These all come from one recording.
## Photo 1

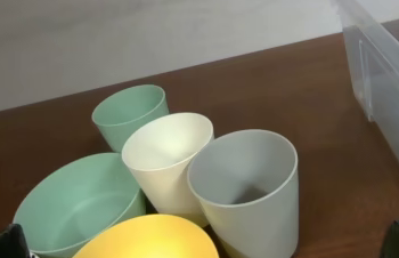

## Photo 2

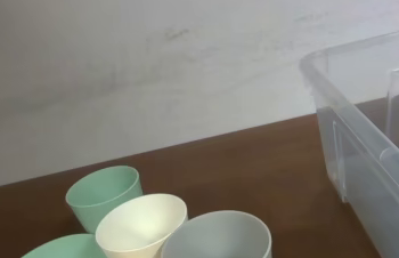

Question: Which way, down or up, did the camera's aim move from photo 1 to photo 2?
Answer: up

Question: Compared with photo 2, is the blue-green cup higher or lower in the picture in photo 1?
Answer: higher

